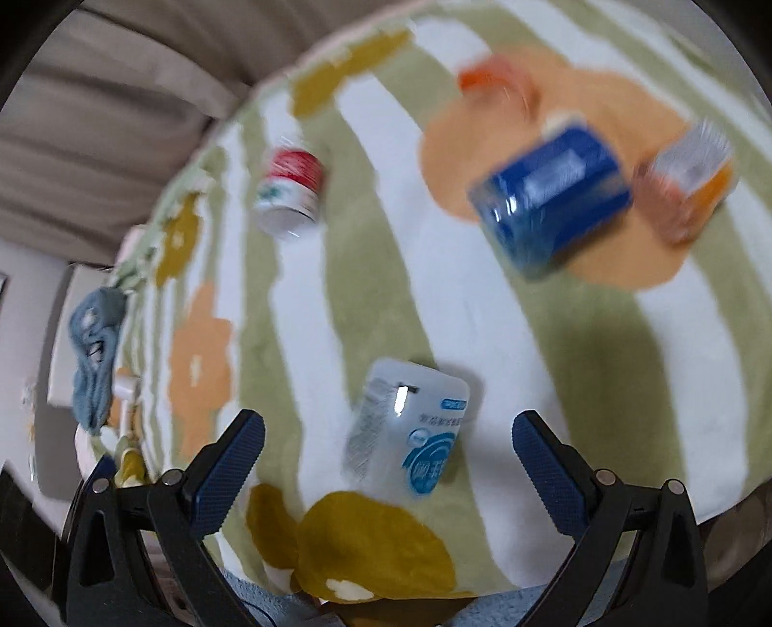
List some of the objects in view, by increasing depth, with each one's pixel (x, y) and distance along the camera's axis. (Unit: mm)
blue bottle: [546, 199], 118 mm
red and white bottle: [287, 203], 266 mm

